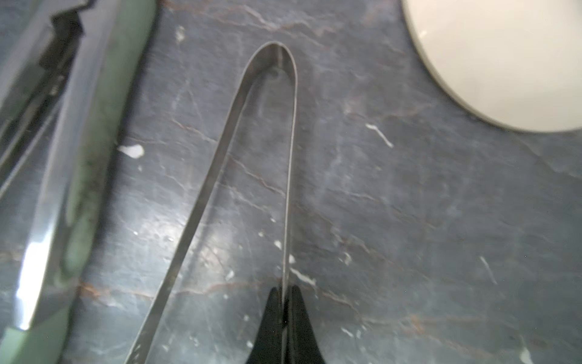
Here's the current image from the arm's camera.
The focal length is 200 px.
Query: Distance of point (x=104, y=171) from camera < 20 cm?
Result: yes
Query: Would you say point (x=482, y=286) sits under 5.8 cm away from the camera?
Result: no
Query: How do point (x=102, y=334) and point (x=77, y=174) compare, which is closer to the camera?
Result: Point (x=77, y=174), it seems.
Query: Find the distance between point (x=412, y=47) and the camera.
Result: I'd say 10 cm.
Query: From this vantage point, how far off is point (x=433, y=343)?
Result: Somewhere near 10 cm.
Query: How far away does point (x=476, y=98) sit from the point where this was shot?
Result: It's roughly 9 cm from the lens.
